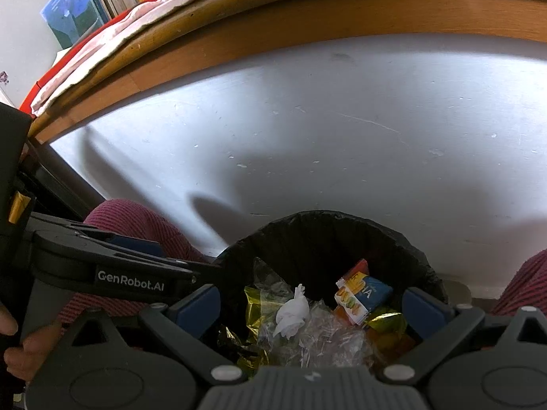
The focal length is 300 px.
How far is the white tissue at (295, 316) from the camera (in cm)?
34.3
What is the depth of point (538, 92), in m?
0.169
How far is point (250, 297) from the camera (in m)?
0.338
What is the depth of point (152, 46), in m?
0.198
